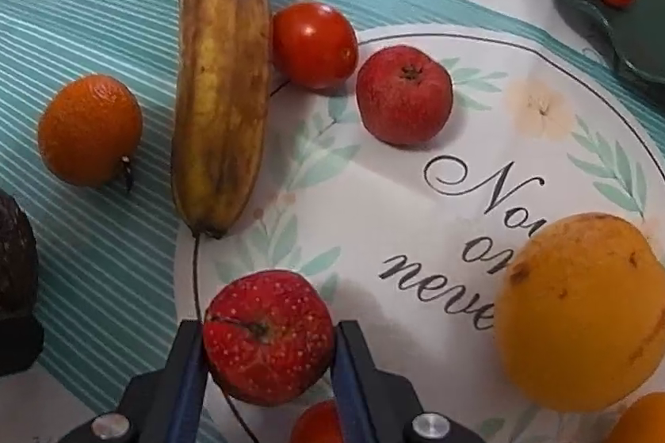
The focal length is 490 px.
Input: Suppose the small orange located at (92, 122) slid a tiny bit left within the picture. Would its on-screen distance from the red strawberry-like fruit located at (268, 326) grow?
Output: yes
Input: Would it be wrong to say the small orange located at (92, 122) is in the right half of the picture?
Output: yes
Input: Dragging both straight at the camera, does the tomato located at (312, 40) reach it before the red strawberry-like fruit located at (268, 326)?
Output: no
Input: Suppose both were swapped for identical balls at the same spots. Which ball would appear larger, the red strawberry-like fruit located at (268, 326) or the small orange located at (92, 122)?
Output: the red strawberry-like fruit
